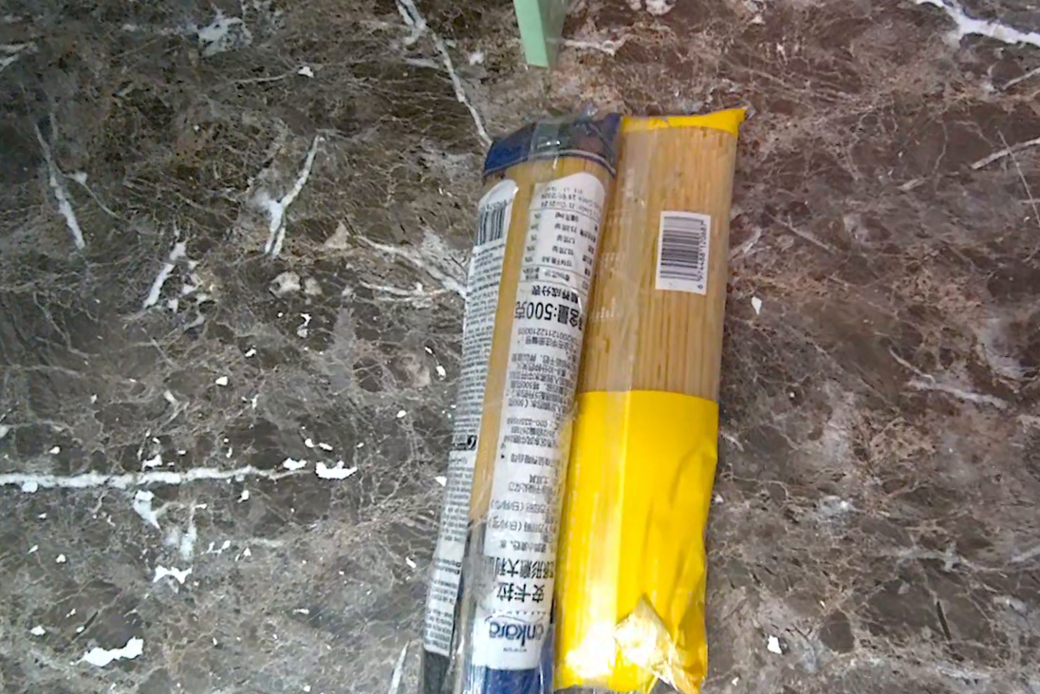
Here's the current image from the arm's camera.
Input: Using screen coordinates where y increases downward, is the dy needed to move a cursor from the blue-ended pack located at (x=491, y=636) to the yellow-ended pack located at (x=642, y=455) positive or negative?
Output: negative
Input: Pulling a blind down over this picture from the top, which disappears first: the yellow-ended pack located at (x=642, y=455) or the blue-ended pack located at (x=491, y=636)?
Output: the yellow-ended pack
